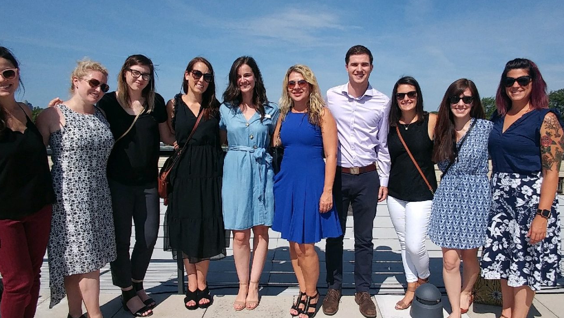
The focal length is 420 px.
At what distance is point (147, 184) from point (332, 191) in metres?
1.32

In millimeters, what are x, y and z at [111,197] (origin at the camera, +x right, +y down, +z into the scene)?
(-1150, 266, 2966)

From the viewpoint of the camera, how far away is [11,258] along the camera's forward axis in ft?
8.10

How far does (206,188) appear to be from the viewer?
311 cm

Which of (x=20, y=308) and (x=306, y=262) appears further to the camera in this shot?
(x=306, y=262)

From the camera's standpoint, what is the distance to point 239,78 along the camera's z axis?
3.06m

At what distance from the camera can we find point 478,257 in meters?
2.86

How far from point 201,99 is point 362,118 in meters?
1.17

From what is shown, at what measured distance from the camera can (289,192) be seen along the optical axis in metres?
3.03

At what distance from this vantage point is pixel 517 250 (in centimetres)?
257

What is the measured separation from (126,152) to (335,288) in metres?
1.82

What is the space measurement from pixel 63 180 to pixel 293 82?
1579 mm

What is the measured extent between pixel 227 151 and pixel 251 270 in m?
1.00

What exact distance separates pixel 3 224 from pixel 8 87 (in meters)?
0.74

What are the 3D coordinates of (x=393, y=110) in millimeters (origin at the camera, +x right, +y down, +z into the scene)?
(817, -349, 3034)

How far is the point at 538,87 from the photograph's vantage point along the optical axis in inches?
100

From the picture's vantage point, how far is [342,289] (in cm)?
356

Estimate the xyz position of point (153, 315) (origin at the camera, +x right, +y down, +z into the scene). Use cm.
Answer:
(-95, 117, 322)

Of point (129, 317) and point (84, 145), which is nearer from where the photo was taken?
point (84, 145)

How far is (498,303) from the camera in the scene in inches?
126
